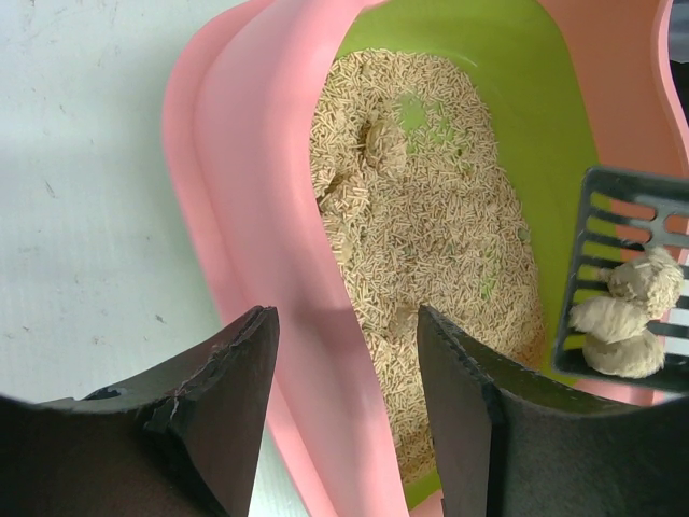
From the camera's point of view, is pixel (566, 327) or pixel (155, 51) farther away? pixel (155, 51)
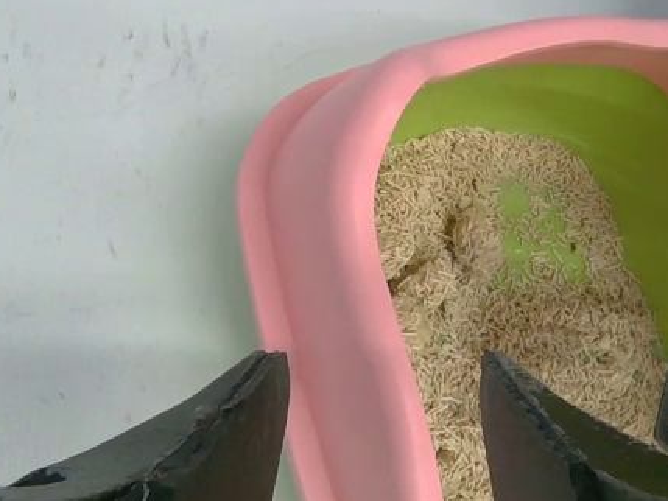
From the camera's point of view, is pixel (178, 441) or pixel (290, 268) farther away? pixel (290, 268)
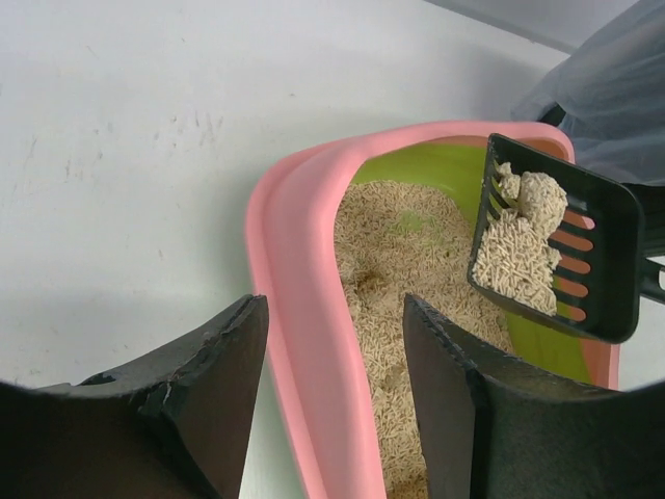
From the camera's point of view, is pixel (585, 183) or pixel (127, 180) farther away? pixel (127, 180)
